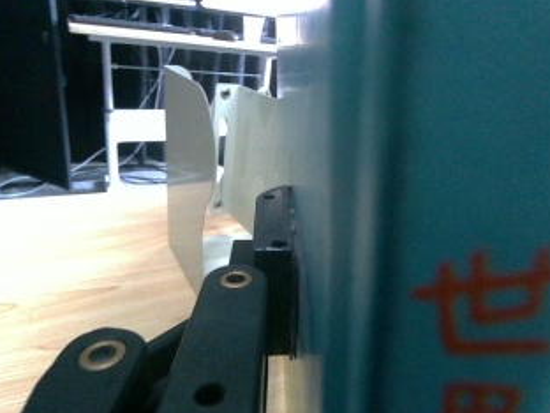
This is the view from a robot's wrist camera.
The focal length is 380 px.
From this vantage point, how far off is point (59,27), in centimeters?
133.3 cm
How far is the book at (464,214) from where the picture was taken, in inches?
1.6 in
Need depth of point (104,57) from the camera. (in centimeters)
159.6 cm
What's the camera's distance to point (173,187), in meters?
0.337 m
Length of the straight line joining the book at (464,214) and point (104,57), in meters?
1.830 m
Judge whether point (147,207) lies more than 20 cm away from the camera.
yes
